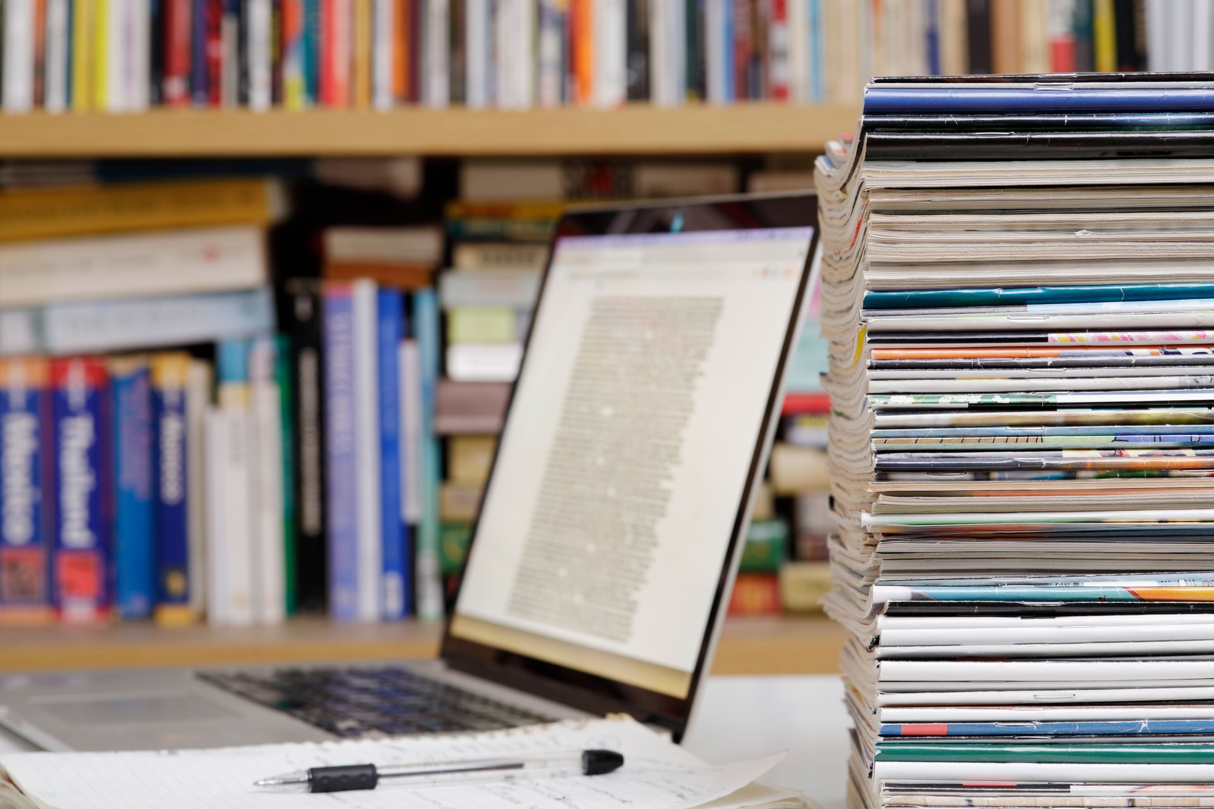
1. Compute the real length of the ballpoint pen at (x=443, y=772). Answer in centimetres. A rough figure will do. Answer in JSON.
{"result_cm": 13}
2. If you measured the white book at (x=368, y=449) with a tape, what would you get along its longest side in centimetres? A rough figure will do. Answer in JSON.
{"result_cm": 22}
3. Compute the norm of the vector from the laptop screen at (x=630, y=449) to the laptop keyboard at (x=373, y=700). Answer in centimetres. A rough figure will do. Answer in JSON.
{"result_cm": 15}
